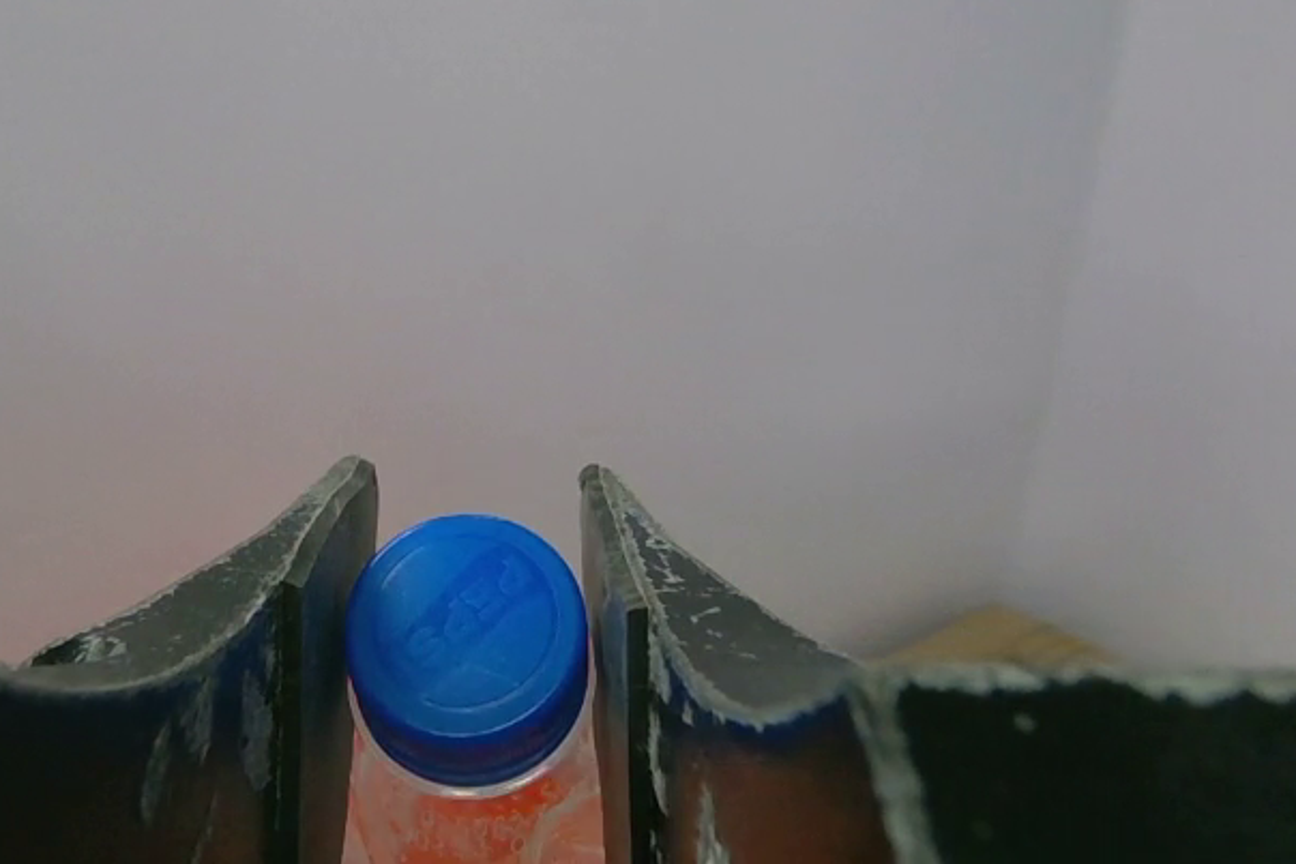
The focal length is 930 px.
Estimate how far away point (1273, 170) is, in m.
0.650
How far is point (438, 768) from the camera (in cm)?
10.7
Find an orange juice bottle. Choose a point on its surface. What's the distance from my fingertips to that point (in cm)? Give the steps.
Where the fingertips would meet: pixel (485, 481), depth ≈ 14.9 cm
Orange juice bottle: pixel (470, 775), depth ≈ 10.8 cm
Ahead = object depth - fingertip depth = 10.8 - 14.9 = -4.1 cm
Right of the fingertips ≈ 0.0 cm
Down from the fingertips ≈ 2.9 cm
Straight-line distance = sqrt(ahead^2 + right^2 + down^2) = sqrt((-4.1)^2 + 0.0^2 + 2.9^2) = 5.0 cm
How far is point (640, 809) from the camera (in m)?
0.077
